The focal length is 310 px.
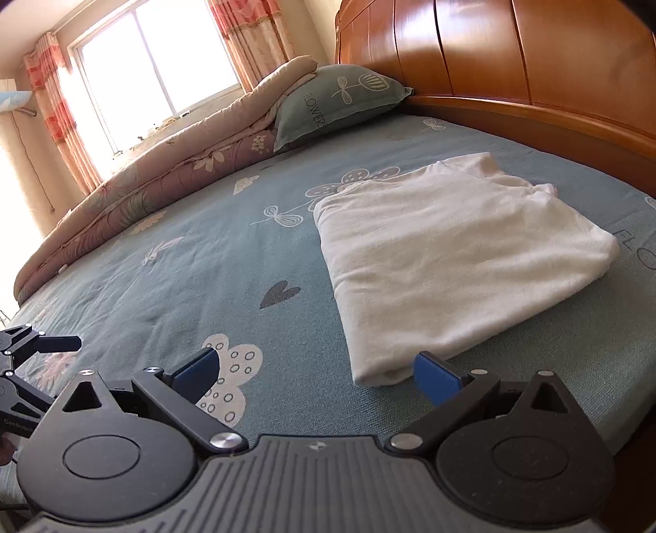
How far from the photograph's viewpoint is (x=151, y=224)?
839 mm

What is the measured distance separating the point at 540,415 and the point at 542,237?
0.584 ft

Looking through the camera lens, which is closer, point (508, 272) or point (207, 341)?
point (508, 272)

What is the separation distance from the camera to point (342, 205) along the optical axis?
330 mm

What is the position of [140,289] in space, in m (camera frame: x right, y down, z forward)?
(-0.303, 0.013, 0.458)

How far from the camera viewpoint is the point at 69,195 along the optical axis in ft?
7.098

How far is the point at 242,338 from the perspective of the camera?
0.265 metres

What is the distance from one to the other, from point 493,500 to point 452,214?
0.767 feet

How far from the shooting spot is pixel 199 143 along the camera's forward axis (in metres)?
0.927

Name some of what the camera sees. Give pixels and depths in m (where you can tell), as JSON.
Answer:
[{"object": "quilt", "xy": [163, 180], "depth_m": 0.960}, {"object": "pillow", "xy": [336, 102], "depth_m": 0.774}, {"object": "bright window", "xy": [160, 66]}, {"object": "folded white garment", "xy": [451, 262], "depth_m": 0.203}]

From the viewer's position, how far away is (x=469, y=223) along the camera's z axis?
216mm

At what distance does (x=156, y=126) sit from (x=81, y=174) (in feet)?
2.764

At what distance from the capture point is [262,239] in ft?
1.383

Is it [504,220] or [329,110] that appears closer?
[504,220]

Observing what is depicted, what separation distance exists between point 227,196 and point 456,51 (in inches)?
24.82

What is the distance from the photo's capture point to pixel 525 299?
0.158 meters

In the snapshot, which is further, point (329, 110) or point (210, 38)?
point (210, 38)

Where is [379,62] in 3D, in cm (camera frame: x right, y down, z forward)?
(21.9, -77.3, 86.1)
